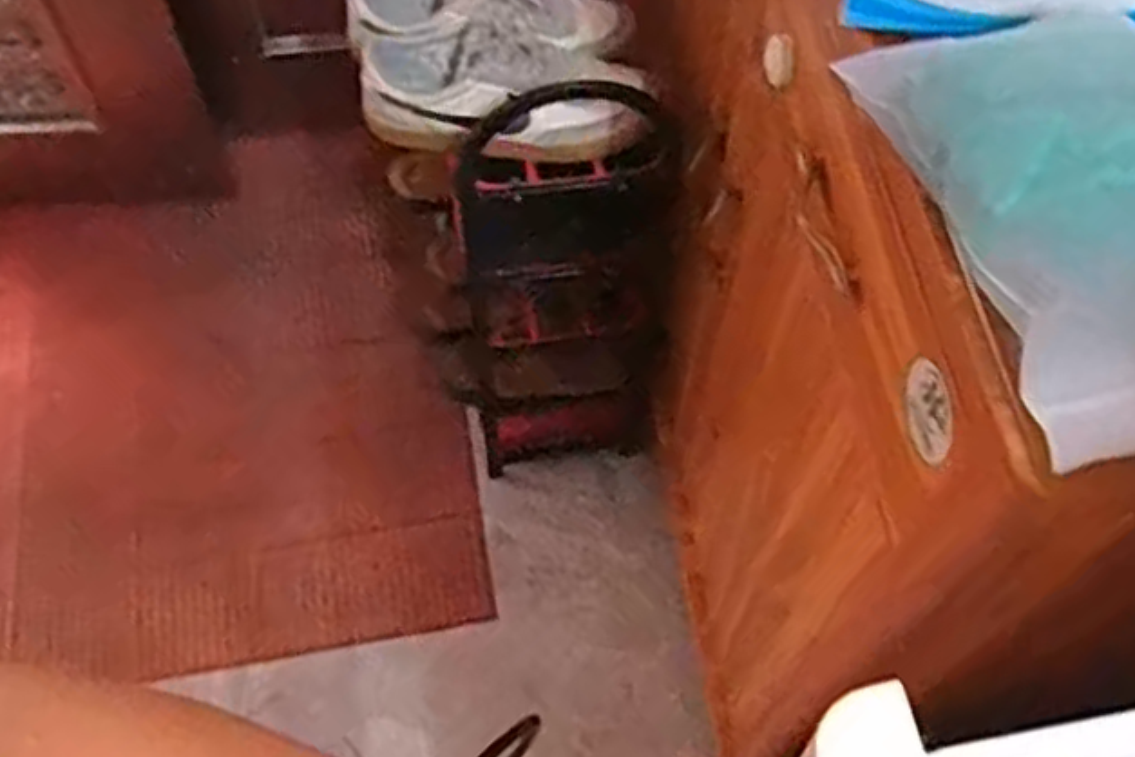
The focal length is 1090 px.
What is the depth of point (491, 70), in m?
0.950
